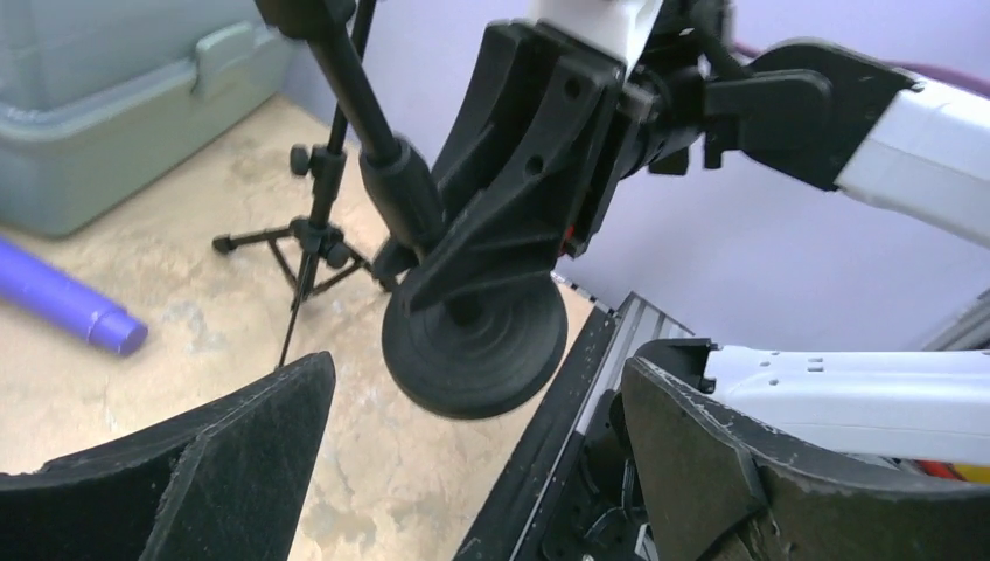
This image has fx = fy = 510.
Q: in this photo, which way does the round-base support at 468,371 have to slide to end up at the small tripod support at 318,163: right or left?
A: left
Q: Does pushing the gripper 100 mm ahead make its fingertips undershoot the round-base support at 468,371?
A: nope
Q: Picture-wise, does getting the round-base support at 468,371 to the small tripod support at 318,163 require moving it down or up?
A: up
